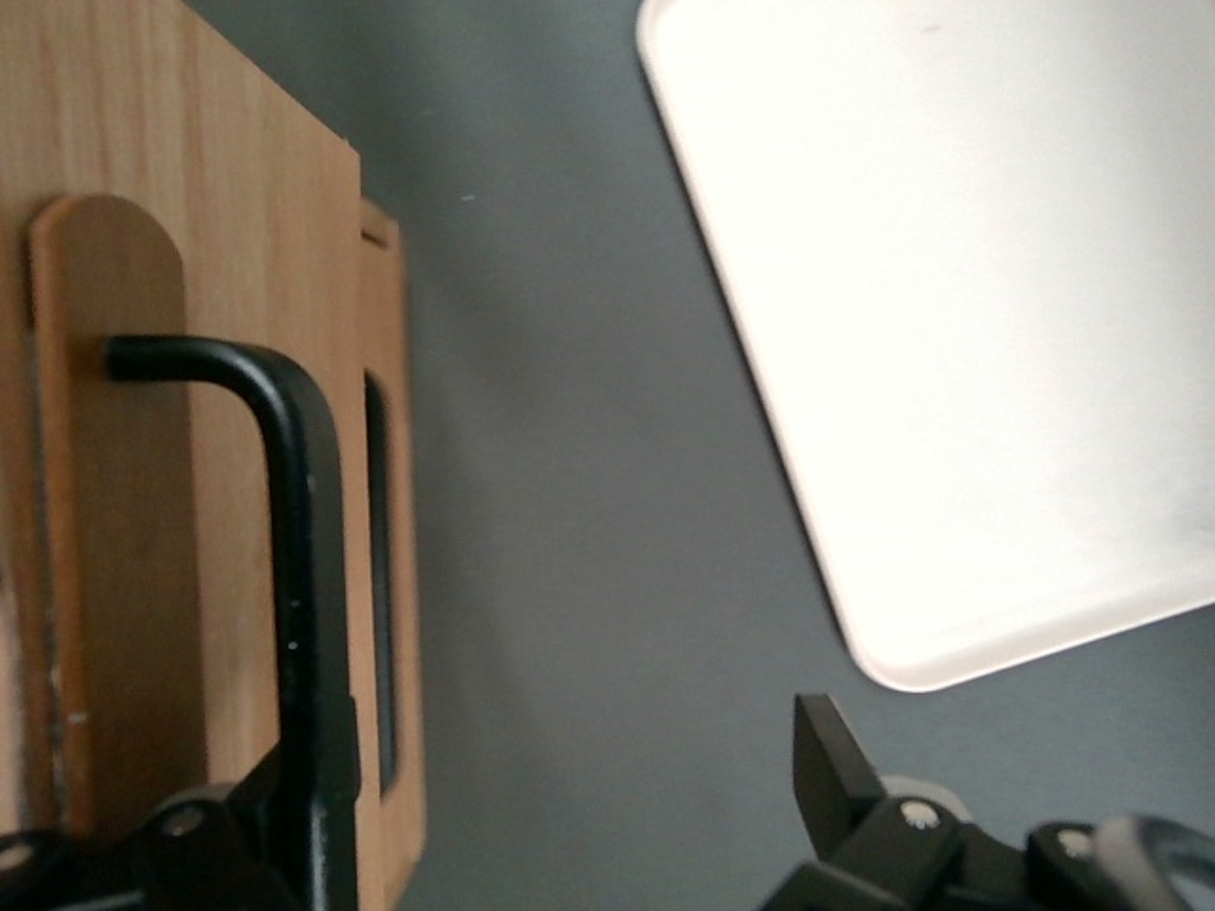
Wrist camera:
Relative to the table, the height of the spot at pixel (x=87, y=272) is 26.6 centimeters.
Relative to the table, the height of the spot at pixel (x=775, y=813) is 0.0 centimeters.
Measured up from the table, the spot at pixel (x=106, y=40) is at 25.2 centimeters.
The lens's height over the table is 37.5 centimeters.
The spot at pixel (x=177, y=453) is 24.8 centimeters above the table.
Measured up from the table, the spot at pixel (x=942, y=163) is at 0.0 centimeters.
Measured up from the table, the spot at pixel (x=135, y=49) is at 24.4 centimeters.
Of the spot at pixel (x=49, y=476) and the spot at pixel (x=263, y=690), the spot at pixel (x=263, y=690) is lower.
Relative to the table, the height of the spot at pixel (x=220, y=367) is 26.6 centimeters.
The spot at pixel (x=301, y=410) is 26.4 centimeters above the table.
